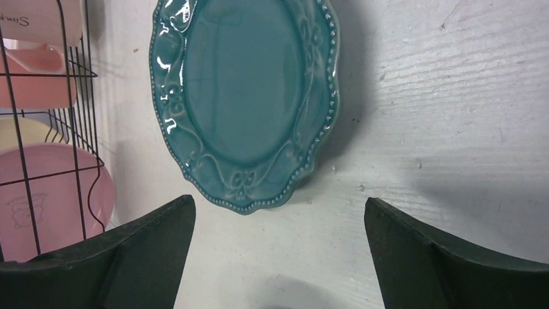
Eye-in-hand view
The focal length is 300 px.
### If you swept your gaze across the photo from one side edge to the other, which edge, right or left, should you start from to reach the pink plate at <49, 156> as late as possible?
right

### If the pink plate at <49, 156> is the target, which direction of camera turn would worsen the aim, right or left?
right

